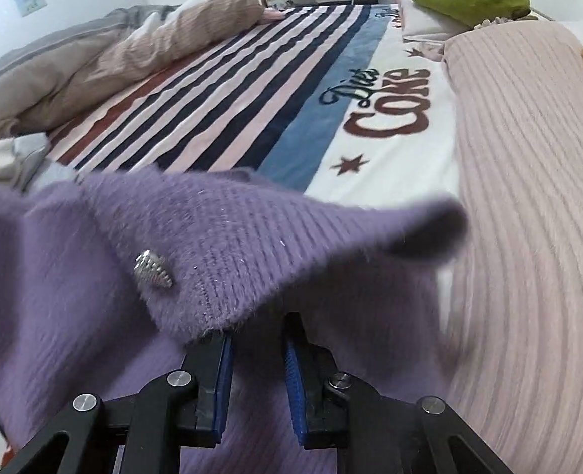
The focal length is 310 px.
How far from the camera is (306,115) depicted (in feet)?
1.367

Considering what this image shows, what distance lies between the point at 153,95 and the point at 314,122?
419mm

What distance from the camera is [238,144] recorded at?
399 mm

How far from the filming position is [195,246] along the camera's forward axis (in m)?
0.121

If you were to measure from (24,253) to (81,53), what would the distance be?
0.754 metres

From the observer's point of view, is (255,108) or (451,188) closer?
(451,188)

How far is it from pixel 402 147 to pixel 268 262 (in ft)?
0.948

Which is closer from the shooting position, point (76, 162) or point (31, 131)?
point (76, 162)

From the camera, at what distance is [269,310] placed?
11.5 centimetres

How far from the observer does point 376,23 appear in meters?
0.704

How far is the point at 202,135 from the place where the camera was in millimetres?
431

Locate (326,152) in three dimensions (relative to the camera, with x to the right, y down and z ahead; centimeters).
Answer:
(4.3, -10.0, 35.5)

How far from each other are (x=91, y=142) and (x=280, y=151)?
1.385 ft

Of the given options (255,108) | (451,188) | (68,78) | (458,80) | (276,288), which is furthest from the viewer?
(68,78)

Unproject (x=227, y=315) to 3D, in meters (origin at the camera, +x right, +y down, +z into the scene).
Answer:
(-0.023, 0.029, 0.107)

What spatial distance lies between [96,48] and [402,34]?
0.782 m

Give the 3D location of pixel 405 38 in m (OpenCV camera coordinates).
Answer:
(0.280, -0.458, 0.575)

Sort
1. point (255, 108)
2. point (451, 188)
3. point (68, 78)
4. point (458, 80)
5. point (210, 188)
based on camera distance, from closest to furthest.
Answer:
1. point (210, 188)
2. point (451, 188)
3. point (458, 80)
4. point (255, 108)
5. point (68, 78)

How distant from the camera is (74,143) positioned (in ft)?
1.740

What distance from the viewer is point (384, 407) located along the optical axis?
66 millimetres

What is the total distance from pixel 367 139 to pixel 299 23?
713 mm

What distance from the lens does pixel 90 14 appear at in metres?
1.920

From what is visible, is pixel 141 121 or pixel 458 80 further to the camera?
pixel 141 121
